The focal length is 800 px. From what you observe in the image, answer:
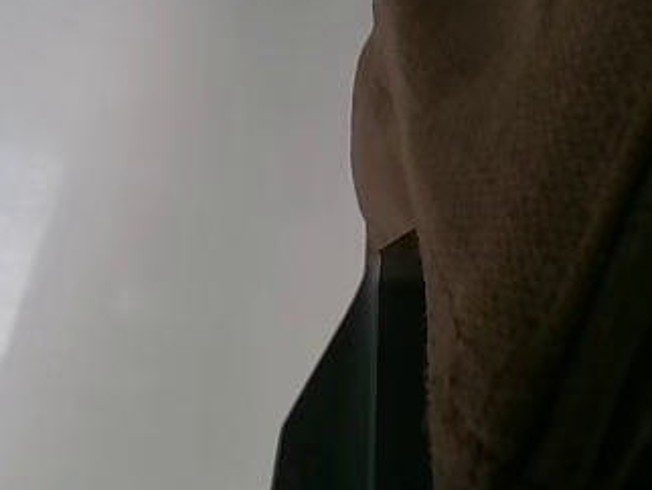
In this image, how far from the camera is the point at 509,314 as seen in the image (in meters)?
0.059

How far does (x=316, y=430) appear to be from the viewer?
0.067m

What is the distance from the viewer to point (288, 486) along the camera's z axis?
6.4 centimetres

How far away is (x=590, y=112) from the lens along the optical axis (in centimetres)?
5.8

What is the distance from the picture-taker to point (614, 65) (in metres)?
0.057

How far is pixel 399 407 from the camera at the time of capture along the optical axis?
0.066 metres

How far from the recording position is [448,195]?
69mm

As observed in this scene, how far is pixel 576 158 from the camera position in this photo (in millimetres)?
58
